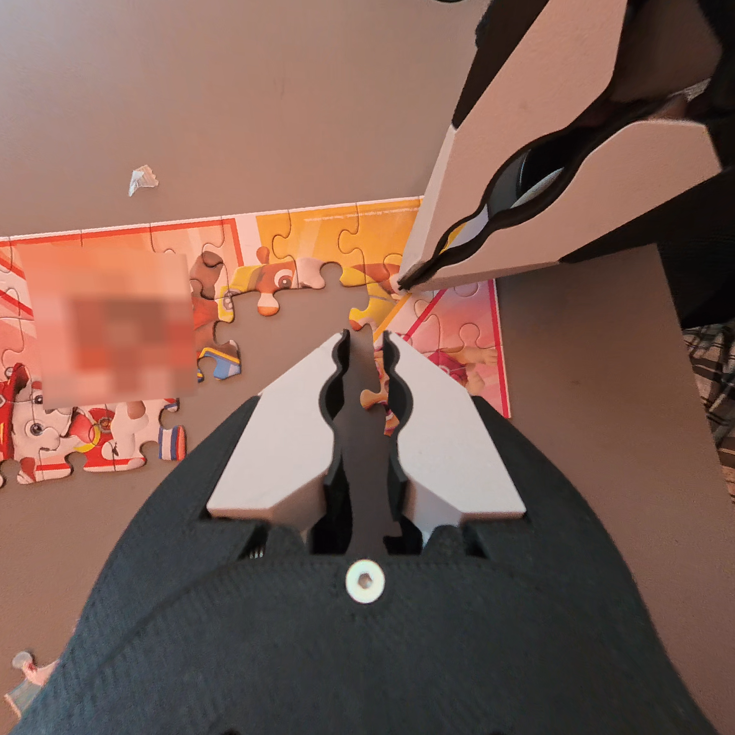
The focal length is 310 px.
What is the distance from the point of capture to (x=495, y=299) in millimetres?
158

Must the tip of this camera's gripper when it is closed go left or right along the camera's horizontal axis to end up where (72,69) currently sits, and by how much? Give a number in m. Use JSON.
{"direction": "left", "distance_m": 0.140}

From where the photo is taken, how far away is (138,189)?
0.491 ft

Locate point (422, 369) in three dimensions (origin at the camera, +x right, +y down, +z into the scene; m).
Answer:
(0.019, 0.001, 0.106)

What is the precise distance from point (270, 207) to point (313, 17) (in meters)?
0.095

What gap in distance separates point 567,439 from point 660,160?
124 millimetres

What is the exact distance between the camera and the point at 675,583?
164mm

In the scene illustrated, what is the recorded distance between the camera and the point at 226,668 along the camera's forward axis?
4.1cm

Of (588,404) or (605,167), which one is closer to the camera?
(605,167)

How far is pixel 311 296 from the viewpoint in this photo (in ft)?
0.508

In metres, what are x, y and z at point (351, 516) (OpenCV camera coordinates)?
(-0.008, 0.075, 0.156)

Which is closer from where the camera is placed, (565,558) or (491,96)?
(565,558)

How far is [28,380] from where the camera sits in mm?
148

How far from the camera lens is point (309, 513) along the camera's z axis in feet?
0.228

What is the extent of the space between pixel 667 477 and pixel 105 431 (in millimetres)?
288

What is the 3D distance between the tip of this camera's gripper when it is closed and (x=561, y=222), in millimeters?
87

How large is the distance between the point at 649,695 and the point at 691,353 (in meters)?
0.404

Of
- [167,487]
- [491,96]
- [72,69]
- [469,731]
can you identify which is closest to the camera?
[469,731]

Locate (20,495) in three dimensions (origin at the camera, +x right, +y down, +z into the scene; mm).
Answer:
(-168, 62, 149)

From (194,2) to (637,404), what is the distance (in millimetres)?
299

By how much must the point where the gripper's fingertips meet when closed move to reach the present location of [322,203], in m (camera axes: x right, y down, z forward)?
(-0.022, -0.066, 0.002)

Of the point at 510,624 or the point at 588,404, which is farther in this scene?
the point at 588,404

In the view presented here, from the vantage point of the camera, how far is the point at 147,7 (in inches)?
5.81

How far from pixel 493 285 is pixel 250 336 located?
125mm

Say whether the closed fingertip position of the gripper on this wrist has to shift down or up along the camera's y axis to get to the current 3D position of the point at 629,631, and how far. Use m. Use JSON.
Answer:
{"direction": "down", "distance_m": 0.056}

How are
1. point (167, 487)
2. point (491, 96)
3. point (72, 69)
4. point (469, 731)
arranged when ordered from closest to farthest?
point (469, 731), point (167, 487), point (491, 96), point (72, 69)

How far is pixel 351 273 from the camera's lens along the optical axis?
0.154 meters
